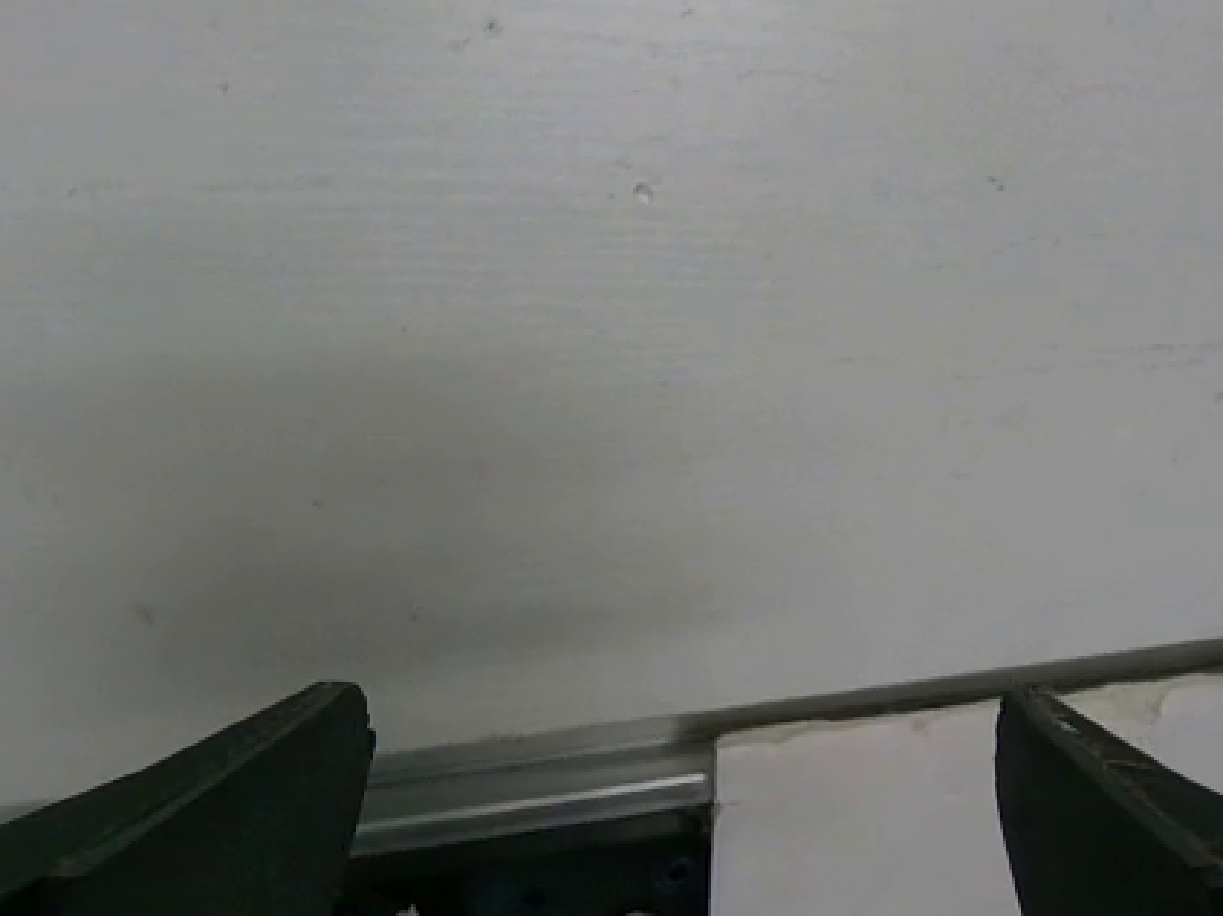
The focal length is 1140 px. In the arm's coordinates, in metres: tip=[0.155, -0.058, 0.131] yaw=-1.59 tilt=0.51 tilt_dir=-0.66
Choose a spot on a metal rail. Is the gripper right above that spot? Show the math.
Metal rail: pixel (536, 778)
Where the gripper would land: (524, 425)
Offset right in the image ≈ -0.004 m
Offset up in the image ≈ -0.096 m
Image right, in the arm's axes = (cos(yaw), sin(yaw)) = (cos(-1.59), sin(-1.59)) = (-0.019, -1.000)
Image up, in the arm's axes = (-sin(yaw), cos(yaw)) = (1.000, -0.019)
Move = offset right × image right + offset up × image up = -0.004 × (-0.019, -1.000) + (-0.096) × (1.000, -0.019) = (-0.096, 0.006) m
Goal = tip + move = (0.155, -0.058) + (-0.096, 0.006) = (0.059, -0.052) m
Distance to move = √((-0.096)² + 0.006²) = 0.096 m
Lined up (within 0.02 m)? 0.096 ≥ 0.02, so no
